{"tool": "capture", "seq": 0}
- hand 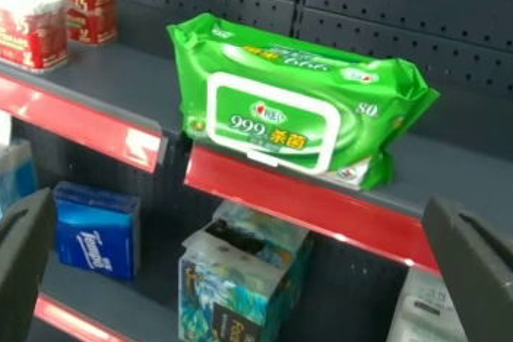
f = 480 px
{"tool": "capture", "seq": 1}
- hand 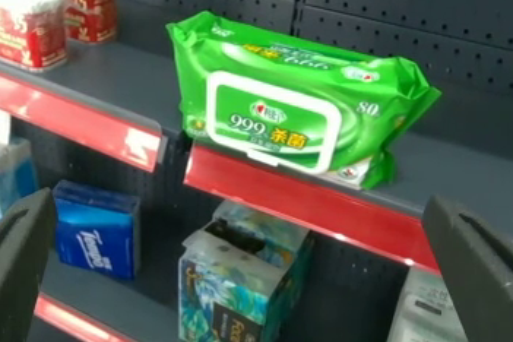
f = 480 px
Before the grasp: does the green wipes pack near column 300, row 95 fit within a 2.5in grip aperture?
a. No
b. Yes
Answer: a
